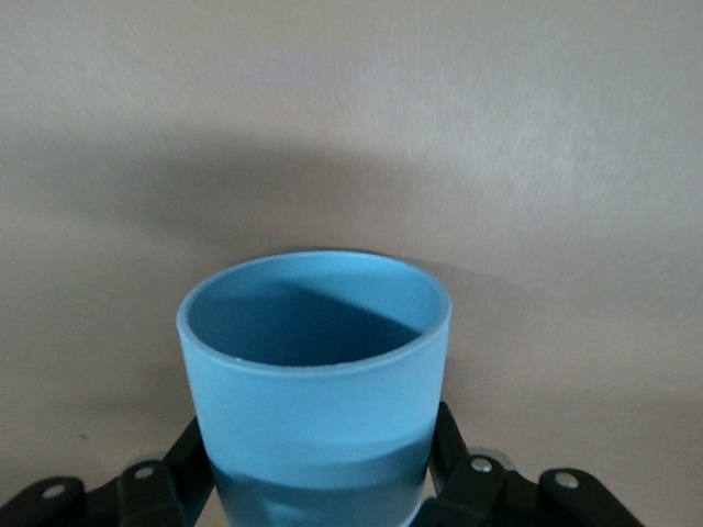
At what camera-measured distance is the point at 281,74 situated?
14.7 centimetres

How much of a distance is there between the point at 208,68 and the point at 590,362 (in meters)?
0.182

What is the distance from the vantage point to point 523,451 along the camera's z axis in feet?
0.591

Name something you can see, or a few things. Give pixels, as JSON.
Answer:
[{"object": "cup", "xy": [317, 367]}]

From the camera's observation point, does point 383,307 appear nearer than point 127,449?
Yes

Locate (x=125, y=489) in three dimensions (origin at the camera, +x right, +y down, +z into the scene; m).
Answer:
(-0.056, 0.055, 0.103)

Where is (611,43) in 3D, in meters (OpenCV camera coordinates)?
(0.086, -0.074, 0.140)

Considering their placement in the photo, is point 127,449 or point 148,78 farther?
point 127,449

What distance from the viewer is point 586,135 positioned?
0.148 m

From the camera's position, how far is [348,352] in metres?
0.168

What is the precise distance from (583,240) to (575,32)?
0.072 metres

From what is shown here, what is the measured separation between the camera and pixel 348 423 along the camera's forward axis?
100mm

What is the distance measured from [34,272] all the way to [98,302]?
0.027 metres

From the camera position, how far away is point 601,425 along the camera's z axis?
175mm

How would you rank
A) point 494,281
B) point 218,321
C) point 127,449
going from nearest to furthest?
1. point 218,321
2. point 494,281
3. point 127,449

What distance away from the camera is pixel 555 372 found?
0.559ft

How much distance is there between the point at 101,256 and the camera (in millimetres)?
166

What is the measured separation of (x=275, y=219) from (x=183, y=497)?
0.094m
